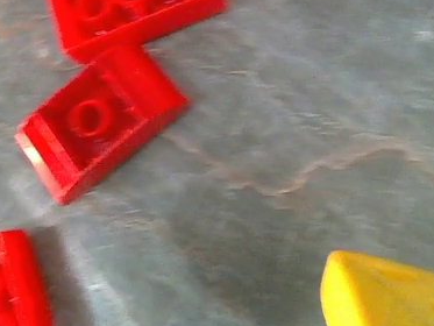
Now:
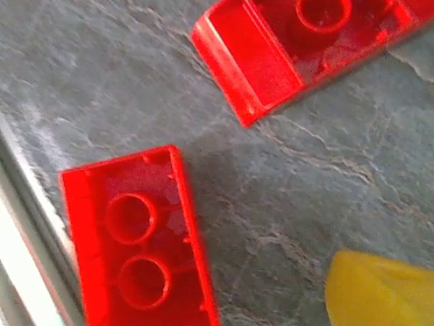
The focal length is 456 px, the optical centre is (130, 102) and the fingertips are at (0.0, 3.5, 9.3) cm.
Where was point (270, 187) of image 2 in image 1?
[93, 246]
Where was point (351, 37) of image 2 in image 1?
[112, 135]
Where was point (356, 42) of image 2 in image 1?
[114, 138]
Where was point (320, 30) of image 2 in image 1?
[88, 134]
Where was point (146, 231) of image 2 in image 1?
out of view
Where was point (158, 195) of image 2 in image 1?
[0, 268]
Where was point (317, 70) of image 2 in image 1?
[89, 163]
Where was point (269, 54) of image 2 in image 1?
[60, 155]
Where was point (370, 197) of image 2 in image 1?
[162, 243]
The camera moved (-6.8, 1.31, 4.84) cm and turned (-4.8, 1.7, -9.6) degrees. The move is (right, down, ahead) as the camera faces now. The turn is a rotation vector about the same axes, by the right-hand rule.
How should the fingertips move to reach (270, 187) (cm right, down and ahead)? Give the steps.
In image 1: (93, 246)
Lens distortion: small
Without the rotation = (93, 246) rotated by (4.8, -1.7, 9.6) degrees = (60, 197)
Shift in x = 60 − 270 = -210 px
Pixels from centre = 60 − 130 = -70 px
Depth = (focal length × move right − pixels from centre × move ahead) / shift = (456 × (-6.8) − (-70) × 4.84) / (-210) = (-3100.8 − (-338.8)) / (-210) = -2762 / (-210) = 13.2 cm
Right of the camera = (x − centre x) × depth / focal length = (270 − 130) × 13.2 / 456 = 4.1 cm
Down from the camera = (y − centre y) × depth / focal length = (187 − 102) × 13.2 / 456 = 2.5 cm
From the fingertips = (right, down, depth) − fingertips = (4.1, 2.5, 13.2) − (0.0, 3.5, 9.3) = (4.1, -1.0, 3.9) cm
Between the fingers? no
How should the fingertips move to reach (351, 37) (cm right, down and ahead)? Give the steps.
In image 1: (112, 135)
Lens distortion: small
Without the rotation = (112, 135) rotated by (4.8, -1.7, 9.6) degrees = (96, 92)
Shift in x = 96 − 351 = -255 px
Pixels from centre = 96 − 130 = -34 px
Depth = (focal length × move right − pixels from centre × move ahead) / shift = (456 × (-6.8) − (-34) × 4.84) / (-255) = (-3100.8 − (-164.56)) / (-255) = -2936.24 / (-255) = 11.5 cm
Right of the camera = (x − centre x) × depth / focal length = (351 − 130) × 11.5 / 456 = 5.6 cm
Down from the camera = (y − centre y) × depth / focal length = (37 − 102) × 11.5 / 456 = -1.6 cm
From the fingertips = (right, down, depth) − fingertips = (5.6, -1.6, 11.5) − (0.0, 3.5, 9.3) = (5.6, -5.1, 2.2) cm
Between the fingers? no
